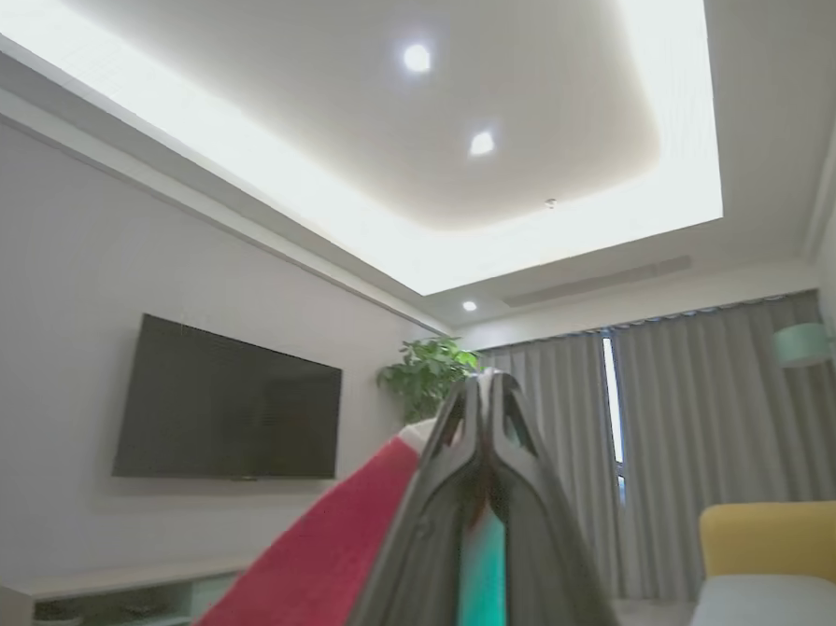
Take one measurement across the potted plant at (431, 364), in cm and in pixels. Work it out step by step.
Physical size ~ 64.1 cm
Endpoints: (401, 398), (457, 337)
Size in pixels = sqrt((457 - 401)**2 + (398 - 337)**2) = 83 px
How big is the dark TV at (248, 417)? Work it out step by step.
Physical size ~ 112.7 cm
Endpoints: (128, 394), (336, 434)
Size in pixels = sqrt((336 - 128)**2 + (434 - 394)**2) = 212 px
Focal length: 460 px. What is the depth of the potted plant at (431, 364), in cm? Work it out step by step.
Distance from the camera = focal length * physical size / size in pixels = 460 * 64.1 / 83 = 355.3 cm
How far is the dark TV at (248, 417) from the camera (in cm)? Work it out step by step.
Distance from the camera = focal length * physical size / size in pixels = 460 * 112.7 / 212 = 244.5 cm
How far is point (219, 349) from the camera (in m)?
2.309
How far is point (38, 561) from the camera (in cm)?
163.8
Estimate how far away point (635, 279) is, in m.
3.543
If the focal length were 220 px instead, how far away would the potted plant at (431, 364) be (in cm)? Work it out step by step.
Distance from the camera = focal length * physical size / size in pixels = 220 * 64.1 / 83 = 169.9 cm
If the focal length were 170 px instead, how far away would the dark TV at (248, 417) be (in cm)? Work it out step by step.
Distance from the camera = focal length * physical size / size in pixels = 170 * 112.7 / 212 = 90.4 cm
